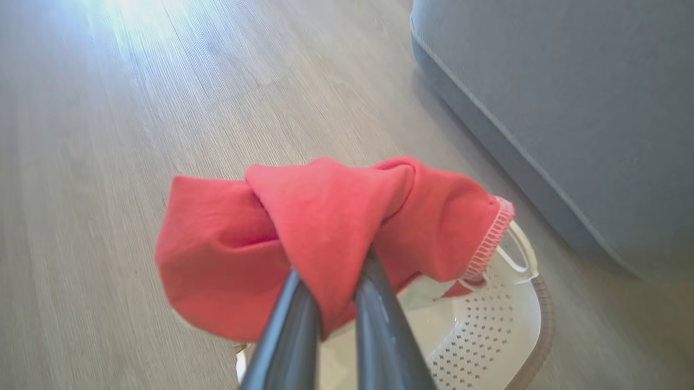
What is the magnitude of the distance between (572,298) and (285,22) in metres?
0.860

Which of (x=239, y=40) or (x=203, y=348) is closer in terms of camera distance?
(x=203, y=348)

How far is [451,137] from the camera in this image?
1.785 feet

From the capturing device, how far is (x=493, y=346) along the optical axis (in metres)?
0.317

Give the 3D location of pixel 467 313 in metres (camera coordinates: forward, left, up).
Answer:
(0.371, -0.172, -0.179)

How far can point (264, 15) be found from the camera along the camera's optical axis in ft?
2.262

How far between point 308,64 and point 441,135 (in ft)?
1.123

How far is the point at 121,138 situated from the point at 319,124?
1.252 feet

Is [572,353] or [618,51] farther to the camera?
[572,353]

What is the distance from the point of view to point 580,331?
0.419 metres

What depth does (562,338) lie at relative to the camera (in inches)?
16.23

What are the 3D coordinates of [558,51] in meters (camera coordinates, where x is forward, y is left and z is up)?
(0.291, -0.242, 0.154)

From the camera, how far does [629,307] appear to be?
44.2cm

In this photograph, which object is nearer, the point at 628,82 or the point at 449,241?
the point at 449,241

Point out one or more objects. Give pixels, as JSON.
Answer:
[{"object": "clothing", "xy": [325, 216]}]

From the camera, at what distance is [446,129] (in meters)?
0.553

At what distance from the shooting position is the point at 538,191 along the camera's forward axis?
14.92 inches

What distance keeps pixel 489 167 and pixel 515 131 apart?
140mm
